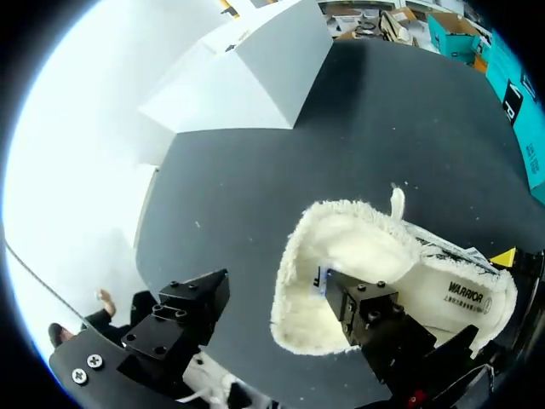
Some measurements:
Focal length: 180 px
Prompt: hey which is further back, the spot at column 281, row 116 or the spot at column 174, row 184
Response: The spot at column 174, row 184 is further away.

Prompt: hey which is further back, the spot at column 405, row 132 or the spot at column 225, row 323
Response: The spot at column 225, row 323 is further away.

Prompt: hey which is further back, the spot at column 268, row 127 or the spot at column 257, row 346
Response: The spot at column 268, row 127 is further away.

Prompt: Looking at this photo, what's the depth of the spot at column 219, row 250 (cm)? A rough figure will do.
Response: 24cm from the camera.

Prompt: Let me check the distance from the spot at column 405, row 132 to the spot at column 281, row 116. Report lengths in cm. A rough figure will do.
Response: I get 16cm.

